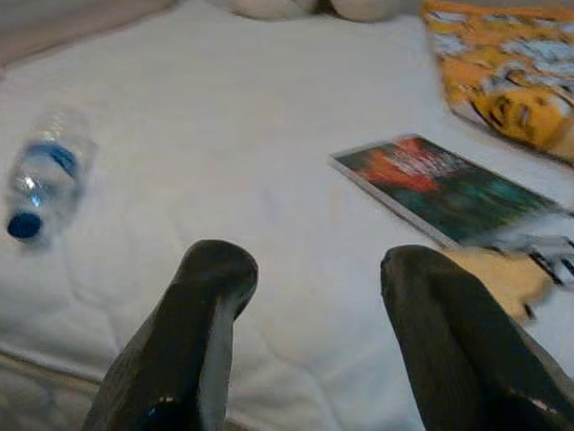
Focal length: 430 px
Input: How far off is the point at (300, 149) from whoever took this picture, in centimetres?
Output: About 55.5 centimetres from the camera.
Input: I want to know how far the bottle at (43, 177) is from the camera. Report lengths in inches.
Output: Roughly 16.8 inches from the viewpoint.
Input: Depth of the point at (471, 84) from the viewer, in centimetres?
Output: It's 72.2 centimetres away.
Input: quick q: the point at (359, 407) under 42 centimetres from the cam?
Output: Yep
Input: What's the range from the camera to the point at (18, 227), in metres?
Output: The camera is 0.393 metres from the point at (18, 227).
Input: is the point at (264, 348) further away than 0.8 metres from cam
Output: Nope
